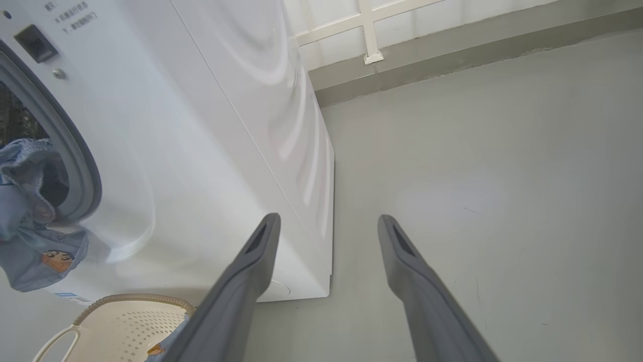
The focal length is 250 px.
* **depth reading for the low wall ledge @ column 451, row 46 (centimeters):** 83.3
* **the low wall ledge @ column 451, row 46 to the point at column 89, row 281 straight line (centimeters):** 112.9
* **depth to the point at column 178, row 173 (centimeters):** 22.5
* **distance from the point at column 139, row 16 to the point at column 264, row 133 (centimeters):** 15.3
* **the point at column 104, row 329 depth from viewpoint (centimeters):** 41.8
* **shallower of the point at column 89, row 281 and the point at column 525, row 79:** point at column 89, row 281
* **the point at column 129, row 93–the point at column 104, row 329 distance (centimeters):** 47.5
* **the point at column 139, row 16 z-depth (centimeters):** 15.0
